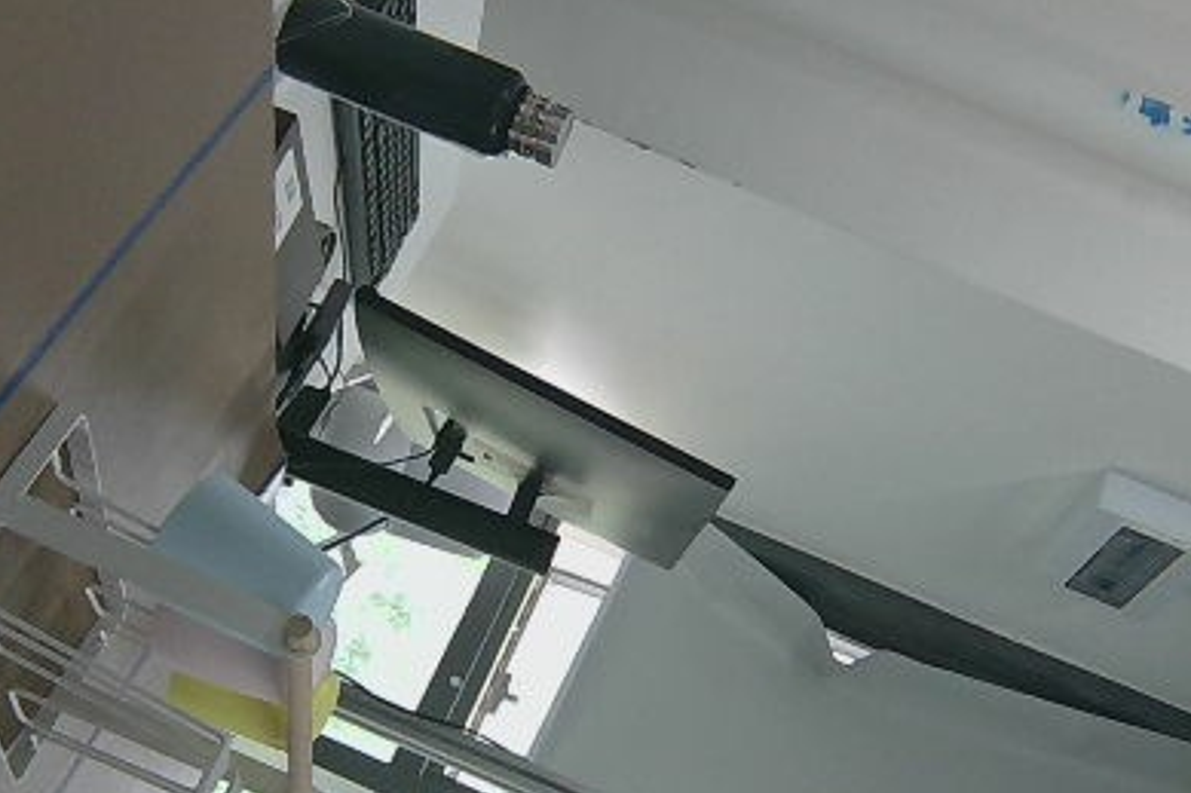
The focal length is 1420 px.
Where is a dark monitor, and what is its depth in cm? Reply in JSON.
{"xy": [574, 460], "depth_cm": 115.7}
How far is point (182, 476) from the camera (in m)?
0.951
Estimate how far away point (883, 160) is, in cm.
246.0
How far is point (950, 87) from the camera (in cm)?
248.0
